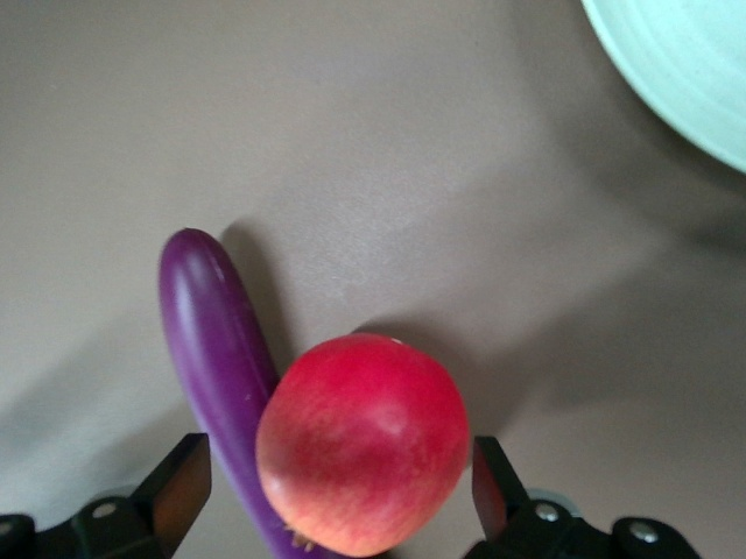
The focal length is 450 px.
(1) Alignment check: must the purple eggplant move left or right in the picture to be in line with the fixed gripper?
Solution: right
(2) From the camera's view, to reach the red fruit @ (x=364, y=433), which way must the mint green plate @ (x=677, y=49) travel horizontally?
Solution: left
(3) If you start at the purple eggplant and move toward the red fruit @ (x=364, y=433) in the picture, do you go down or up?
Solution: down
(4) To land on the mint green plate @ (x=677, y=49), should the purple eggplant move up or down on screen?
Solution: up
